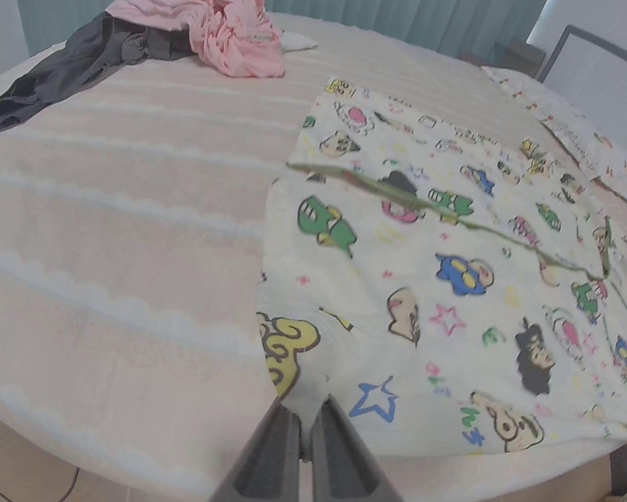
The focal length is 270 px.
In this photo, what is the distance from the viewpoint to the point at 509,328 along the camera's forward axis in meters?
0.171

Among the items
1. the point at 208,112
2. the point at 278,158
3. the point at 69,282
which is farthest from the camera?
the point at 208,112

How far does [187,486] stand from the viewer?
0.090m

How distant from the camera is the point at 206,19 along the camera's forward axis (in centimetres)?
32.1

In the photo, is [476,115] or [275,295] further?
[476,115]

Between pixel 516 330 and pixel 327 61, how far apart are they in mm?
560

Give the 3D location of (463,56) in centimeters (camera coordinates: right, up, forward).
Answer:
(90.8, 116.5, 127.8)

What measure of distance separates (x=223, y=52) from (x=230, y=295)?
1.296 feet

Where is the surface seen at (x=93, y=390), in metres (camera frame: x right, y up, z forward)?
(-0.112, -0.072, 0.102)

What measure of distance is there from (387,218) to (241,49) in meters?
0.351

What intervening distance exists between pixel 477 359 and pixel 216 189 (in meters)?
0.223

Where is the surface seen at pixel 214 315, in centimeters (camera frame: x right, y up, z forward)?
(-5.5, -3.6, 14.2)

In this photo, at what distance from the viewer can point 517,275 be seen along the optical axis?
202mm

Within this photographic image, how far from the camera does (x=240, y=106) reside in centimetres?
30.0

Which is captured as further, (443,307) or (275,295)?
(443,307)

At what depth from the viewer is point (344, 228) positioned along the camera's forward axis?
0.600 ft

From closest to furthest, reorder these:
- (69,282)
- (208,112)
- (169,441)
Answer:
1. (169,441)
2. (69,282)
3. (208,112)

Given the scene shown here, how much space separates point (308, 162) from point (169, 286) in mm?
160

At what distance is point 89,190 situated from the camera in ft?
0.582

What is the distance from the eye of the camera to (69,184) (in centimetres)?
17.7

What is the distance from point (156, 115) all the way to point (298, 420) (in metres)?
0.332

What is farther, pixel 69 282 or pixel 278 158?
pixel 278 158

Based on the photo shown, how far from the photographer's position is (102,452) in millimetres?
87
